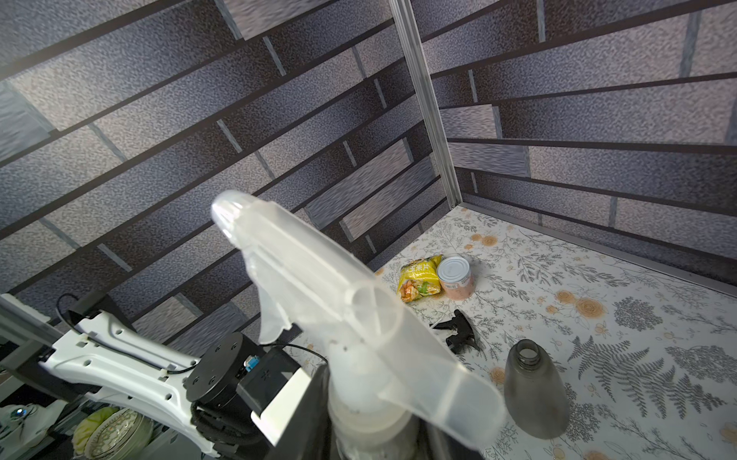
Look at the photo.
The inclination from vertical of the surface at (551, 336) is 90°.
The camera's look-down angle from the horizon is 30°.
